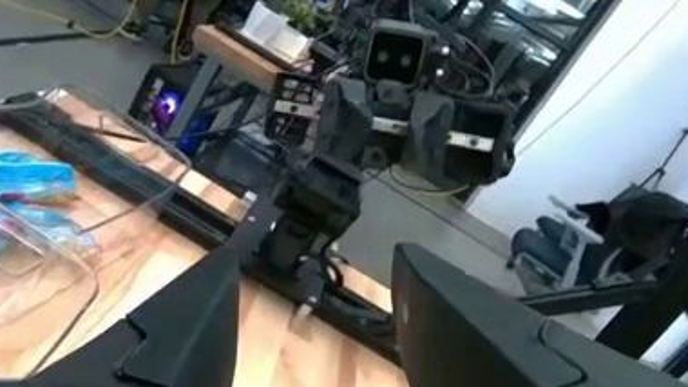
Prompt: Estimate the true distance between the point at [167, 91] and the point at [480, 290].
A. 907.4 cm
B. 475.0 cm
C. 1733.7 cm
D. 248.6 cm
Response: D

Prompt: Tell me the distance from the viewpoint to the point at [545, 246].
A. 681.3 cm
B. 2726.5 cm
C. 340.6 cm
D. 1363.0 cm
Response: C

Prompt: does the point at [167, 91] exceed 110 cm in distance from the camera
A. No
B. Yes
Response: B

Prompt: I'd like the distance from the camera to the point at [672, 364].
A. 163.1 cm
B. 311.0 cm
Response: B

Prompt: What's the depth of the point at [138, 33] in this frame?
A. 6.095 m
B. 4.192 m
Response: B

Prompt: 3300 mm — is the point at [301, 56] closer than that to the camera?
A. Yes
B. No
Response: A

